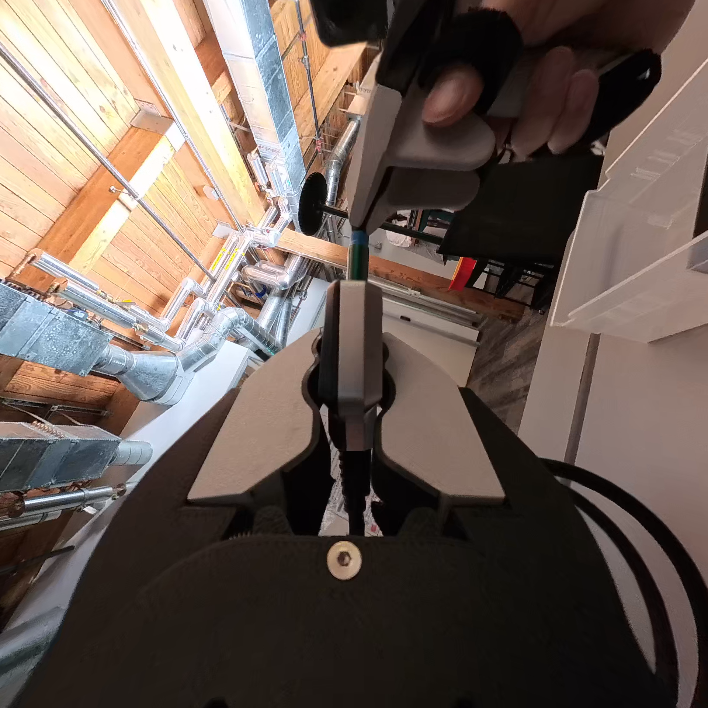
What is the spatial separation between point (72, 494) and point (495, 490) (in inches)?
116.17

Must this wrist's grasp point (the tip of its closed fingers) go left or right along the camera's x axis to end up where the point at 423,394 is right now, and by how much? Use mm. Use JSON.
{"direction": "right", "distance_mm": 21}

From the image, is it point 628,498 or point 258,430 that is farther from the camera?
point 628,498

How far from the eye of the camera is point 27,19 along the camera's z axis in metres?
1.60

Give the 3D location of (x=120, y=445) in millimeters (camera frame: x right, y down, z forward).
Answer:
(-1876, 732, 2381)

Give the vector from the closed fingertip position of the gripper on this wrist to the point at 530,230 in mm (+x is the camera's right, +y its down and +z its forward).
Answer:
(512, -349, 719)

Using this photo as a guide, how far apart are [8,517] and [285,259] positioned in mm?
3349

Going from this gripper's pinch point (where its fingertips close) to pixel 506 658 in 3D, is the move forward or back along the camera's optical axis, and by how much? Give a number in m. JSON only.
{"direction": "back", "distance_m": 0.104}

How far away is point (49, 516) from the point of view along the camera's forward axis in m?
2.13

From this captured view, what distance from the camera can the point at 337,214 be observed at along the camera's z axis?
2.00m

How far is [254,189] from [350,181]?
334.7cm

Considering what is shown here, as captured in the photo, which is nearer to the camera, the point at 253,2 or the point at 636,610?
the point at 636,610

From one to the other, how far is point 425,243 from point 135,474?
3.49m

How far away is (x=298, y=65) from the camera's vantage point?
3.72 metres

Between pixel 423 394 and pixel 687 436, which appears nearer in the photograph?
pixel 423 394

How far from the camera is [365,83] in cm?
432.7

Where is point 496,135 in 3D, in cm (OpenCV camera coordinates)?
(8.0, -12.2, 16.6)

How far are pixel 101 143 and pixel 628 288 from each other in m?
3.09

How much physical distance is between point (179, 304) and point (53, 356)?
116.0 cm

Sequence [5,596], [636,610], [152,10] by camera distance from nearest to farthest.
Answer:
[636,610] < [152,10] < [5,596]

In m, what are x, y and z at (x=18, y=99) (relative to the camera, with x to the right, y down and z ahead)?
(-1.880, -1.428, 1.663)

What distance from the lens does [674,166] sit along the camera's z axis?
340mm

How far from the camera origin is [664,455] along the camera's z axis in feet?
0.92

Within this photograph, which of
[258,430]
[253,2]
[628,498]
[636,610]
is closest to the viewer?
[258,430]

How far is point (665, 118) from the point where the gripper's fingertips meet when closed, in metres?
0.43

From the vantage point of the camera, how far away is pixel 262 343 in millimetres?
3396

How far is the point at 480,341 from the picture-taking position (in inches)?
169.32
